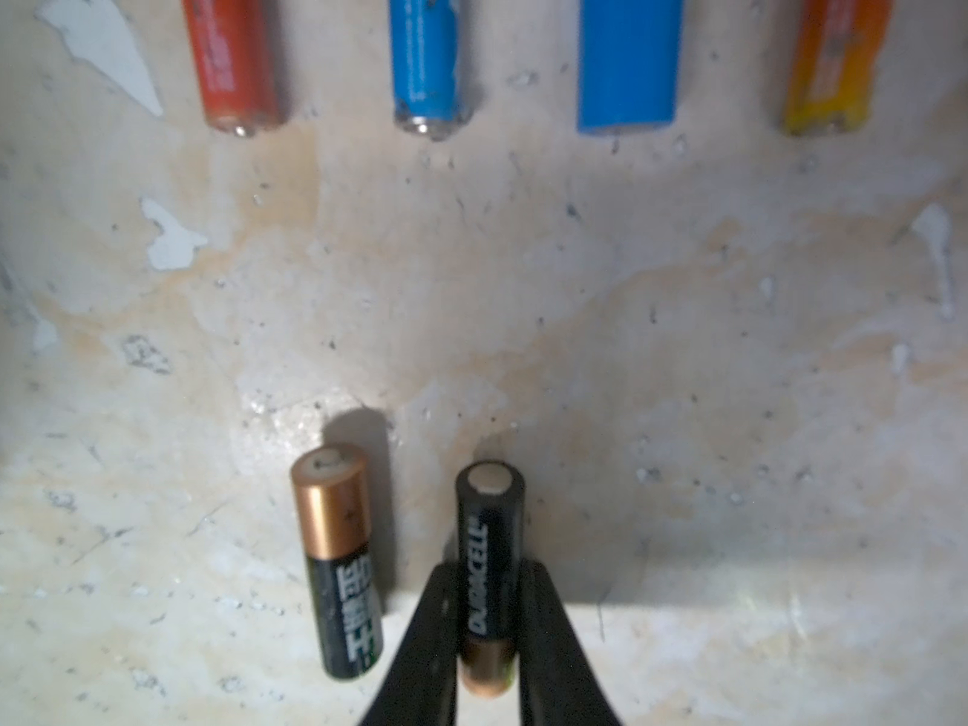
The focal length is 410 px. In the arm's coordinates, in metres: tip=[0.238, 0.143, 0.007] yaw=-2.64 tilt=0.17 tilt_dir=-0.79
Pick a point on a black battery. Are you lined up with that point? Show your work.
Black battery: pixel (491, 522)
Going straight down, the gripper lands at: (472, 589)
Gap right in the picture ≈ 0.004 m
Gap up in the picture ≈ 0.028 m
Picture right, in the arm's axes = (cos(yaw), sin(yaw)) = (cos(-2.64), sin(-2.64)) = (-0.877, -0.481)
Picture up, in the arm's axes = (-sin(yaw), cos(yaw)) = (0.481, -0.877)
Move = gap right * picture right + gap up * picture up = 0.004 * (-0.877, -0.481) + 0.028 * (0.481, -0.877) = (0.010, -0.026) m
Target = tip + move = (0.238, 0.143) + (0.010, -0.026) = (0.248, 0.117) m
Distance to move = sqrt(0.010^2 + (-0.026)^2) = 0.028 m
Lined up (within 0.02 m)? 0.028 >= 0.02, so no
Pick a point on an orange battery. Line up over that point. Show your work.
Orange battery: pixel (833, 62)
Going straight down, the gripper lands at: (472, 589)
Gap right in the picture ≈ 0.050 m
Gap up in the picture ≈ 0.097 m
Picture right, in the arm's axes = (cos(yaw), sin(yaw)) = (cos(-2.64), sin(-2.64)) = (-0.877, -0.481)
Picture up, in the arm's axes = (-sin(yaw), cos(yaw)) = (0.481, -0.877)
Move = gap right * picture right + gap up * picture up = 0.050 * (-0.877, -0.481) + 0.097 * (0.481, -0.877) = (0.003, -0.109) m
Target = tip + move = (0.238, 0.143) + (0.003, -0.109) = (0.241, 0.034) m
Distance to move = sqrt(0.003^2 + (-0.109)^2) = 0.109 m
Already lined up (within 0.02 m)? 0.109 >= 0.02, so no
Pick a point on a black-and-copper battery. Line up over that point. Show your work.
Black-and-copper battery: pixel (340, 566)
Going straight down, the gripper lands at: (472, 589)
Gap right in the picture ≈ -0.025 m
Gap up in the picture ≈ 0.017 m
Picture right, in the arm's axes = (cos(yaw), sin(yaw)) = (cos(-2.64), sin(-2.64)) = (-0.877, -0.481)
Picture up, in the arm's axes = (-sin(yaw), cos(yaw)) = (0.481, -0.877)
Move = gap right * picture right + gap up * picture up = -0.025 * (-0.877, -0.481) + 0.017 * (0.481, -0.877) = (0.030, -0.003) m
Target = tip + move = (0.238, 0.143) + (0.030, -0.003) = (0.268, 0.140) m
Distance to move = sqrt(0.030^2 + (-0.003)^2) = 0.030 m
Already lined up (within 0.02 m)? 0.030 >= 0.02, so no
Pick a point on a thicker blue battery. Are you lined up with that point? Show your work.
Thicker blue battery: pixel (629, 62)
Going straight down, the gripper lands at: (472, 589)
Gap right in the picture ≈ 0.021 m
Gap up in the picture ≈ 0.096 m
Picture right, in the arm's axes = (cos(yaw), sin(yaw)) = (cos(-2.64), sin(-2.64)) = (-0.877, -0.481)
Picture up, in the arm's axes = (-sin(yaw), cos(yaw)) = (0.481, -0.877)
Move = gap right * picture right + gap up * picture up = 0.021 * (-0.877, -0.481) + 0.096 * (0.481, -0.877) = (0.028, -0.094) m
Target = tip + move = (0.238, 0.143) + (0.028, -0.094) = (0.266, 0.049) m
Distance to move = sqrt(0.028^2 + (-0.094)^2) = 0.098 m
Lined up (within 0.02 m)? 0.098 >= 0.02, so no
